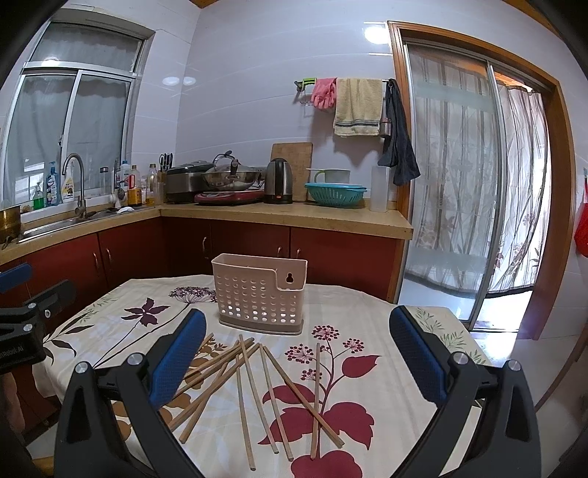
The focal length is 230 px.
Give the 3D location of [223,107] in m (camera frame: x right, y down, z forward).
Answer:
(-0.530, -1.018, 1.341)

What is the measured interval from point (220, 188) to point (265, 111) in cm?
63.6

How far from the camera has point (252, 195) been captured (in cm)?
108.2

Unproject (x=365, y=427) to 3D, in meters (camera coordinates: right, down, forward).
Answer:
(0.095, 0.246, 0.226)

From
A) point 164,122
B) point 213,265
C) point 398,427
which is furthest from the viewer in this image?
point 164,122

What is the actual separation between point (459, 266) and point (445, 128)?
95.4 cm

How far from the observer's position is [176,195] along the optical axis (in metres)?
1.129

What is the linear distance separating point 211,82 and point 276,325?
5.924 feet

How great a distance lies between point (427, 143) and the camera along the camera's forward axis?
1177 mm

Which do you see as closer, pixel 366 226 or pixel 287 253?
pixel 366 226

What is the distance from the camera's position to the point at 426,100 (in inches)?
42.65

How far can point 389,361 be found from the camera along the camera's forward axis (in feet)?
1.163

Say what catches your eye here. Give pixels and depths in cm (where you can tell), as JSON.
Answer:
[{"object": "sliding glass door", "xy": [470, 166]}, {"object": "upright beige perforated utensil holder", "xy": [259, 292], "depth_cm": 41.8}, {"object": "flowered tablecloth", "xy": [368, 331], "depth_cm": 45.1}]

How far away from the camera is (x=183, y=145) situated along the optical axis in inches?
60.56

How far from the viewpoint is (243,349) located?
1.250 feet

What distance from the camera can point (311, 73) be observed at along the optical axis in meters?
1.089

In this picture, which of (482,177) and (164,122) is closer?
(482,177)

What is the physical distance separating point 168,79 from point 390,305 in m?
2.172
